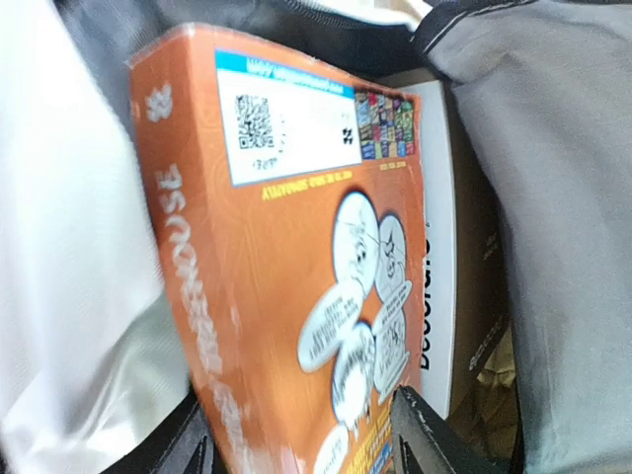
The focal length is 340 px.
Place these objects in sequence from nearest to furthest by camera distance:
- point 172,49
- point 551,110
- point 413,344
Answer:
point 172,49, point 551,110, point 413,344

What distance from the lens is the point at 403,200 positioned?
0.489 feet

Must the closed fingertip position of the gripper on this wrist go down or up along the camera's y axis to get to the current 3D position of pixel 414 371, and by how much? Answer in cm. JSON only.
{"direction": "down", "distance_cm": 2.9}

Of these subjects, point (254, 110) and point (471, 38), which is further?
point (471, 38)

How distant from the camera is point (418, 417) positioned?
7.2cm

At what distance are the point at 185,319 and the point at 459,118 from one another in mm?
169

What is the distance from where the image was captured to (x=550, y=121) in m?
0.10

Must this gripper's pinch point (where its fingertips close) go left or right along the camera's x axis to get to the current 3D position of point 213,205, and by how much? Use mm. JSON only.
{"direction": "left", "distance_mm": 19}

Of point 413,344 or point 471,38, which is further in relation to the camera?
point 413,344

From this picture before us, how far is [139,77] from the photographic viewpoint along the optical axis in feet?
0.21

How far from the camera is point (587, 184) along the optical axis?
0.308 ft

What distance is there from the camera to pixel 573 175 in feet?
0.32

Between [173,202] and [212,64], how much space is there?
31 millimetres

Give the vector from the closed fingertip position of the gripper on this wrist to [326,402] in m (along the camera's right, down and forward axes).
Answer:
(0.006, 0.002, 0.003)

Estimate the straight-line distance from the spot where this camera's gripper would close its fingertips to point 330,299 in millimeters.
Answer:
32

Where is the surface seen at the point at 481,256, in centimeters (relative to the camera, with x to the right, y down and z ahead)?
(11.5, 1.7, 20.3)

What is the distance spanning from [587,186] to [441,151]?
0.263ft

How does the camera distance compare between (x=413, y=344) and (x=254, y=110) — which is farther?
(x=413, y=344)

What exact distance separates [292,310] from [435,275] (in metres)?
0.12

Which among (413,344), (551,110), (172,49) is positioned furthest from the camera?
(413,344)

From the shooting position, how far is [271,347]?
0.254 feet

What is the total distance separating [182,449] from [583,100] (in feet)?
0.54

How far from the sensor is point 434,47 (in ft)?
0.38

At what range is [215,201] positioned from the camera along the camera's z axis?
6.6cm

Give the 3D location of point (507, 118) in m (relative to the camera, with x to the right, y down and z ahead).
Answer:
(0.080, -0.045, 0.114)

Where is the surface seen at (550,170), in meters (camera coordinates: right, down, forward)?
(0.093, -0.023, 0.104)

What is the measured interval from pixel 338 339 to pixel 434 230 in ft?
0.33
